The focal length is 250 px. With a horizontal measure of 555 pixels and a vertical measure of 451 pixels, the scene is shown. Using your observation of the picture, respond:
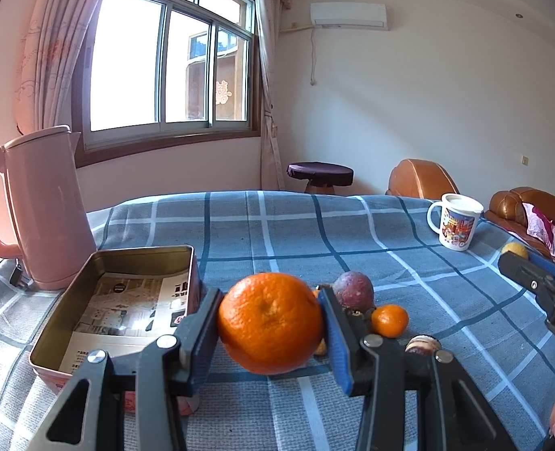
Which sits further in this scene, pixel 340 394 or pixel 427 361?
pixel 340 394

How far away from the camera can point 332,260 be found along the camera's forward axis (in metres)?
0.378

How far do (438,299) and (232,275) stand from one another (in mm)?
292

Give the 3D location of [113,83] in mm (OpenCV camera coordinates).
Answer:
(-868, -774, 943)

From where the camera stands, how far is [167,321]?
0.770 feet

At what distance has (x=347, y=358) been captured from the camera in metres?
0.070

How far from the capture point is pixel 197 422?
138mm

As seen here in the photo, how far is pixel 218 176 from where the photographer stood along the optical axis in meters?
1.880

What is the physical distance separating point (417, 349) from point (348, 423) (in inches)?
3.42

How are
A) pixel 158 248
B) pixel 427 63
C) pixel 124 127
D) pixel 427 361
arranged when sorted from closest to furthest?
pixel 427 361 → pixel 158 248 → pixel 124 127 → pixel 427 63

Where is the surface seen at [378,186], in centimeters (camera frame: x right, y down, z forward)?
(107.2, -41.7, 245.3)

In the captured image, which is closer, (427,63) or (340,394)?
(340,394)

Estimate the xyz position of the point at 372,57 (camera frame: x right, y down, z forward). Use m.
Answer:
(0.985, -1.723, 1.968)

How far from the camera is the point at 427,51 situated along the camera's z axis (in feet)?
5.622

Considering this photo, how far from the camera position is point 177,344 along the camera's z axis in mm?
72

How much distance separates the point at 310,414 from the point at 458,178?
9.092 feet

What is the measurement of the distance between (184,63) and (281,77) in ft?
4.246

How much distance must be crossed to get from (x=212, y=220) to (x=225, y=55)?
2.041m

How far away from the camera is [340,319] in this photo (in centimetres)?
8.9

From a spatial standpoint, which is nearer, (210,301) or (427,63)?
(210,301)

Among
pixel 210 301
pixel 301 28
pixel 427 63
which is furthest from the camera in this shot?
pixel 301 28

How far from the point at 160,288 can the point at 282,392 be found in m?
0.200

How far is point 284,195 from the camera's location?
1.590ft
